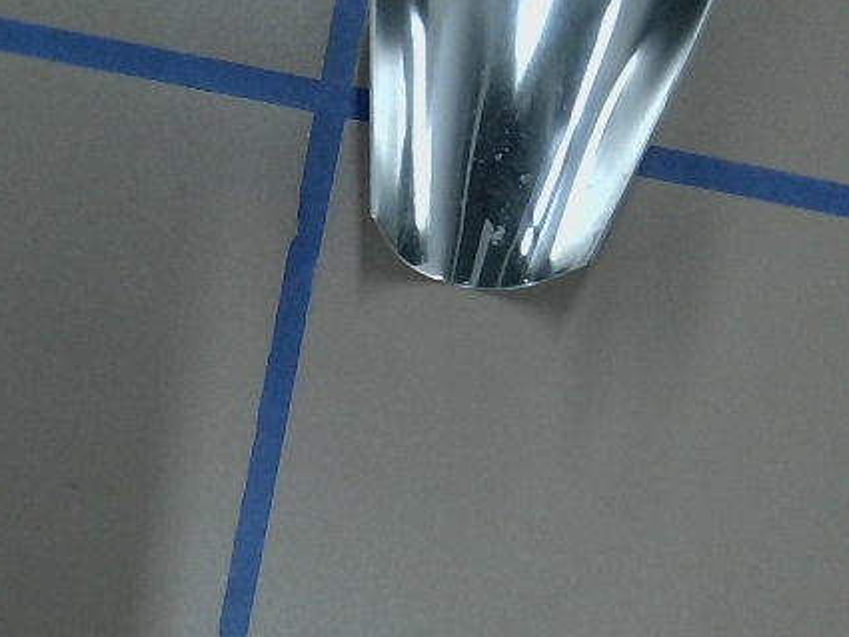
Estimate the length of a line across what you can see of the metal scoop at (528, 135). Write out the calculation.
True size ≈ 8.0 cm
Endpoints: (372, 135), (650, 135)
Apparent size = 650 - 372 = 278 px
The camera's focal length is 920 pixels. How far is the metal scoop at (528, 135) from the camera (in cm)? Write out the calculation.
Distance = focal length * true size / apparent size = 920 * 8.0 / 278 = 26.5 cm
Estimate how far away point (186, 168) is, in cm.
29.3
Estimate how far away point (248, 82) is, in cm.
28.9
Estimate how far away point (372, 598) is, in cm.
31.1
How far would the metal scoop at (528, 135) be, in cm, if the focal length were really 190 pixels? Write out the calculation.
Distance = focal length * true size / apparent size = 190 * 8.0 / 278 = 5.5 cm
